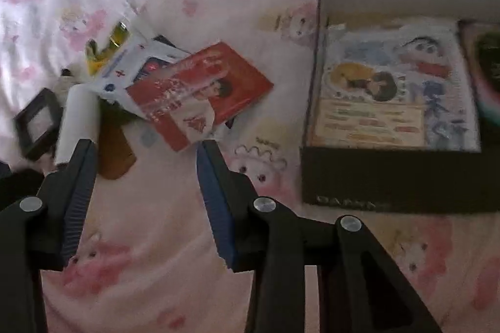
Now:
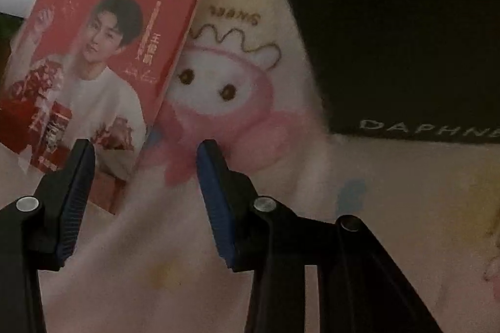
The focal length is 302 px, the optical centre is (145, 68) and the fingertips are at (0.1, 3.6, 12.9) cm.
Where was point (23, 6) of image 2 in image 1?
[147, 114]
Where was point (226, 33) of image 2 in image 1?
[263, 152]
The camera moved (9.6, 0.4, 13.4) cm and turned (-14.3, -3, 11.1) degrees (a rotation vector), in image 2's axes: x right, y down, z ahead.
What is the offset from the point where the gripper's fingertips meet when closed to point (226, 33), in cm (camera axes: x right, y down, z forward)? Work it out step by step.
Same point in image 1: (263, 152)
Lens distortion: too large to triangulate
Estimated depth ≈ 13.0 cm
Right of the camera = (x − centre x) × depth / focal length = (226 − 145) × 13.0 / 302 = 3.5 cm
Down from the camera = (y − centre y) × depth / focal length = (33 − 68) × 13.0 / 302 = -1.5 cm
From the fingertips = (right, down, depth) − fingertips = (3.5, -1.5, 13.0) − (0.1, 3.6, 12.9) = (3.4, -5.1, 0.1) cm
Would closing now pinch that exact spot? no
